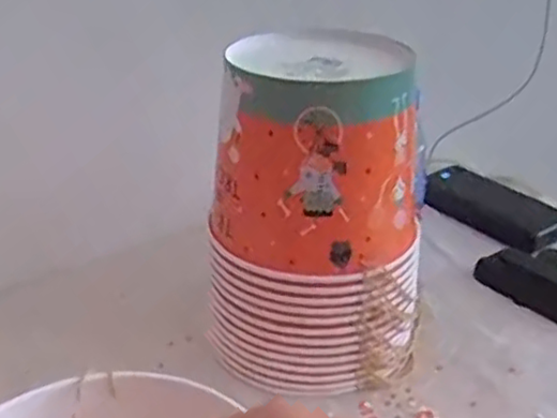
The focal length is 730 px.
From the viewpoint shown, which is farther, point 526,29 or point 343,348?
point 526,29

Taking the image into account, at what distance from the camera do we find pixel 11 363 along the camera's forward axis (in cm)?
56.6

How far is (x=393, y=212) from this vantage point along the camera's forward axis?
503 mm

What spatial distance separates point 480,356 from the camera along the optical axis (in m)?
0.586

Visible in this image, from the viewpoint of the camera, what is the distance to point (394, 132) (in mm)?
478

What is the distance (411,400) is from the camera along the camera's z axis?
0.541 metres

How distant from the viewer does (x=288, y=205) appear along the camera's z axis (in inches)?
19.03

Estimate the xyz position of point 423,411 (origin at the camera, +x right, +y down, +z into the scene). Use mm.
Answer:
(105, 146, 530)

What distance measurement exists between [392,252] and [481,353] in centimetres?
14.3

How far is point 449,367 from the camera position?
570mm

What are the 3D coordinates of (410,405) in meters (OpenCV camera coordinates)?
(0.097, 0.144, 0.537)

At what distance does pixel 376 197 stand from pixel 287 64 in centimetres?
12.0

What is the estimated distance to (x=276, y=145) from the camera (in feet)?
1.553

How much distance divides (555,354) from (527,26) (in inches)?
18.69

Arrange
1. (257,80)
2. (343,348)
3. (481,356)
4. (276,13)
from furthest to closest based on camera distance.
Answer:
1. (276,13)
2. (481,356)
3. (343,348)
4. (257,80)

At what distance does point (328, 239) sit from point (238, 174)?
7.5 centimetres

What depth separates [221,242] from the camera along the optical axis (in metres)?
0.529

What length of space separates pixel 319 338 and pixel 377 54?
0.681 ft

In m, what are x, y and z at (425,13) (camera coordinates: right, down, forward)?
(0.207, -0.275, 1.033)

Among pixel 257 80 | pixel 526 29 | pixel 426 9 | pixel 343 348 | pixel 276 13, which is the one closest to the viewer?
pixel 257 80

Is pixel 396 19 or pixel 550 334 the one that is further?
pixel 396 19

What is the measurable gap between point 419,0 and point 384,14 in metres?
0.076
